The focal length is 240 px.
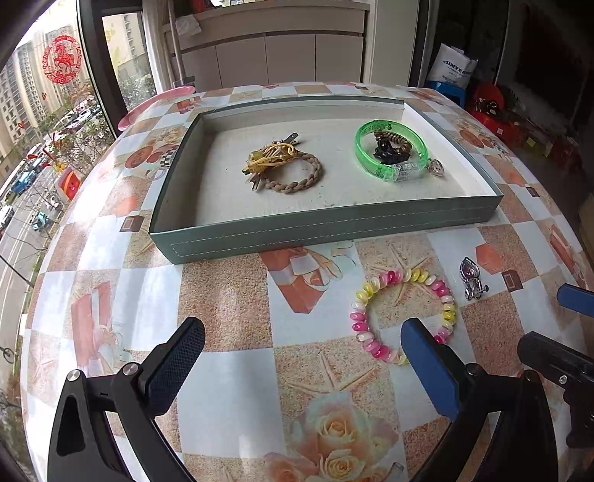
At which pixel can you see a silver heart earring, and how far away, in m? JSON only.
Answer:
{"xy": [471, 278], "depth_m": 0.138}

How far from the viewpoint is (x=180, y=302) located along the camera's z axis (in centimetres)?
14.3

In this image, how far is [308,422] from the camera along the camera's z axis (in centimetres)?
9.8

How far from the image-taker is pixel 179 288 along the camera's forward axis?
0.149m

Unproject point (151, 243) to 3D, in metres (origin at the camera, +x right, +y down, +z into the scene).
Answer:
(-0.124, 0.001, 0.174)

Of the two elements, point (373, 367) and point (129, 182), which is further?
point (129, 182)

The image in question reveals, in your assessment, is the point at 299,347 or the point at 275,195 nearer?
the point at 299,347

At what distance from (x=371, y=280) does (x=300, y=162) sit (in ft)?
0.448

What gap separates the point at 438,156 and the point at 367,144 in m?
0.092

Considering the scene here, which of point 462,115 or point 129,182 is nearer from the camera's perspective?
point 129,182

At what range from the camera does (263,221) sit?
0.139 m

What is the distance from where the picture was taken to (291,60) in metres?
1.107

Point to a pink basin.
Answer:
(154, 101)

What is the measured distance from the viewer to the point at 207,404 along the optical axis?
0.103 metres

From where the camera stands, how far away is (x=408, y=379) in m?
0.108

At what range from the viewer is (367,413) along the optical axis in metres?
0.099

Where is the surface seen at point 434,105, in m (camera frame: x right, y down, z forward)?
(0.274, -0.279, 0.359)

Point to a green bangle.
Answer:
(391, 151)

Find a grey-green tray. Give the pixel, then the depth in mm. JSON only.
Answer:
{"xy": [330, 227], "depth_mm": 153}

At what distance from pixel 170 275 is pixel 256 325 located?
0.253 ft

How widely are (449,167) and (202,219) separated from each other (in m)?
0.265
